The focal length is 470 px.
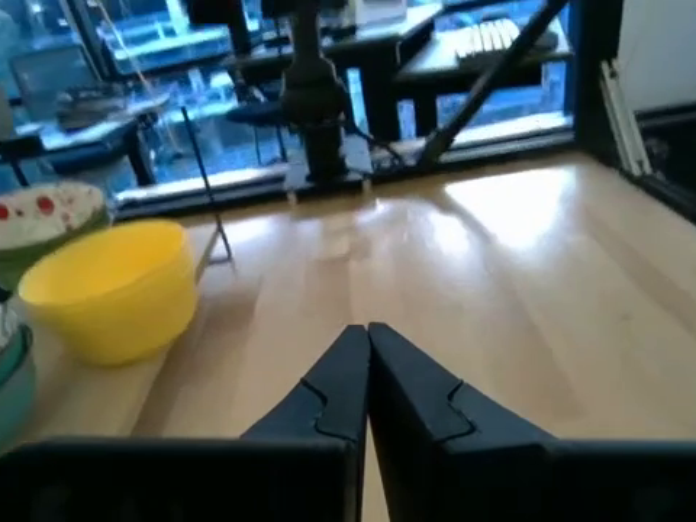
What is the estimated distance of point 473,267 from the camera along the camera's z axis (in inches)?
17.94

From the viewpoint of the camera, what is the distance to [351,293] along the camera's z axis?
1.474ft

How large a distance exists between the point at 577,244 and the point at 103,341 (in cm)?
41.9

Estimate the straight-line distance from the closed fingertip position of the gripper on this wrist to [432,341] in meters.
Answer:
0.272

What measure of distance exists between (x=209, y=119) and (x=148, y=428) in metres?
3.068

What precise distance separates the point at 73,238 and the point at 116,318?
0.131m

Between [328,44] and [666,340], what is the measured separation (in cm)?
92.6

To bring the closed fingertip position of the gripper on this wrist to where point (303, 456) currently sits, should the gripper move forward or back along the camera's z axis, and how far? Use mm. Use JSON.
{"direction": "back", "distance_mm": 76}

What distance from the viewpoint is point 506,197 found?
1.892 feet

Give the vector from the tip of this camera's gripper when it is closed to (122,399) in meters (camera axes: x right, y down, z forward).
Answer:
(-0.152, 0.070, 0.188)

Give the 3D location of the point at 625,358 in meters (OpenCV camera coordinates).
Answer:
(0.187, 0.066, 0.324)

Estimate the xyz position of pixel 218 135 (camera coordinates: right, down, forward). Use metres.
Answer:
(-0.880, -0.849, 3.148)

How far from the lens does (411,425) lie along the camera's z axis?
6.9 cm

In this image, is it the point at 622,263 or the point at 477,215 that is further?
the point at 477,215

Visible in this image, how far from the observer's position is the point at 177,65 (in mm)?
3033

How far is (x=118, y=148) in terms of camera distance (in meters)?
2.118

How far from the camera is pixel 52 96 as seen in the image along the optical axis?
2914 mm

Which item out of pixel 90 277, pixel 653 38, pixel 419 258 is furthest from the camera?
pixel 653 38

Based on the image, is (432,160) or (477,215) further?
(432,160)

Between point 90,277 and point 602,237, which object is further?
point 602,237

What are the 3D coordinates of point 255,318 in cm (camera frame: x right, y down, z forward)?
(-8.7, 5.4, 44.0)

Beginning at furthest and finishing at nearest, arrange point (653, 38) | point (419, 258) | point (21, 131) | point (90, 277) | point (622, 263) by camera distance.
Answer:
point (21, 131) > point (653, 38) > point (419, 258) > point (622, 263) > point (90, 277)

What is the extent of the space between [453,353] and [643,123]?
502 mm

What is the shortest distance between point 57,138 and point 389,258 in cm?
200.1

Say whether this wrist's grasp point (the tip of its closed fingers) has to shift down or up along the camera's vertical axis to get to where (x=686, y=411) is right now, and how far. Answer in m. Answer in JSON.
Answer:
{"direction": "down", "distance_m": 0.068}

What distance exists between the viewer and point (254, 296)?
1.550 ft

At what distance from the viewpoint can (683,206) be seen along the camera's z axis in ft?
1.578
